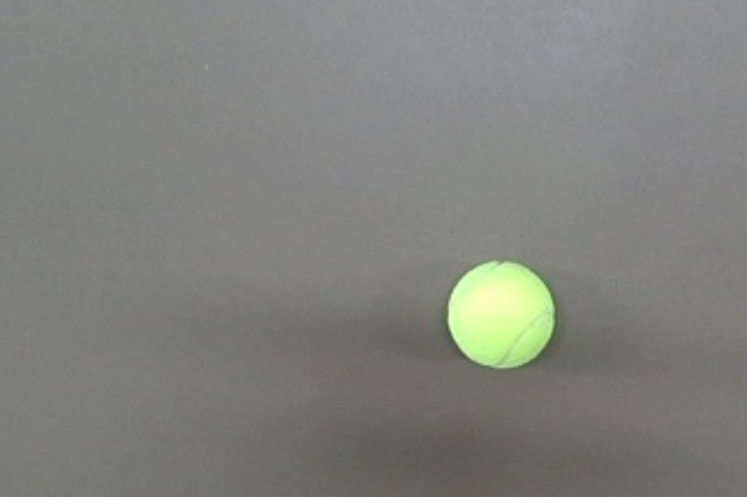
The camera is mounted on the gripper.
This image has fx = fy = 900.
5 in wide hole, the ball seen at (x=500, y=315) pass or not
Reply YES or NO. YES
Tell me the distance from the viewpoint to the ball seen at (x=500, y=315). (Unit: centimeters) 53.5 cm
